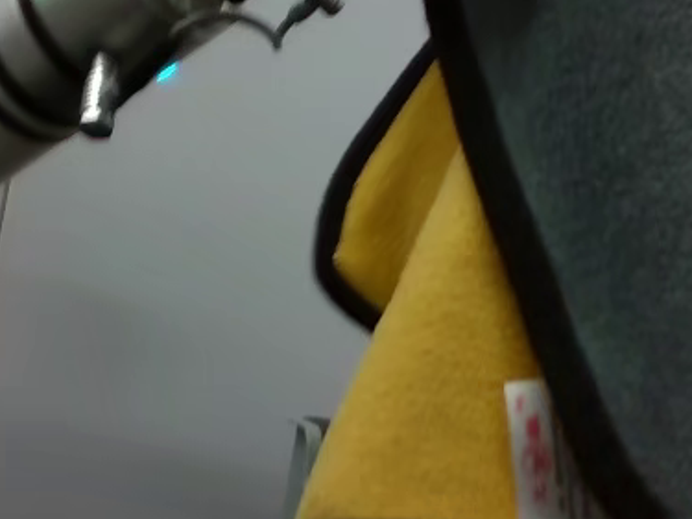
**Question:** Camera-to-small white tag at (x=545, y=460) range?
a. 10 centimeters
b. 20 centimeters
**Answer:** b.

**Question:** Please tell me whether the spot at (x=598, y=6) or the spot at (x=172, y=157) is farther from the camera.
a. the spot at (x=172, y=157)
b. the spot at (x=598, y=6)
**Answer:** a.

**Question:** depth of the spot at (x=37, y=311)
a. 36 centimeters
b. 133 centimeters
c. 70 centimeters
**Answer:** c.

